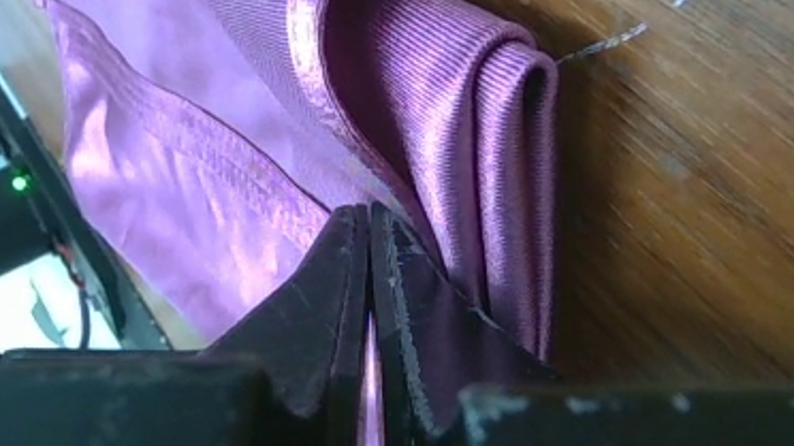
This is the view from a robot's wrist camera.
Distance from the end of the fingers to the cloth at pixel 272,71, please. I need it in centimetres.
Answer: 3.4 cm in a straight line.
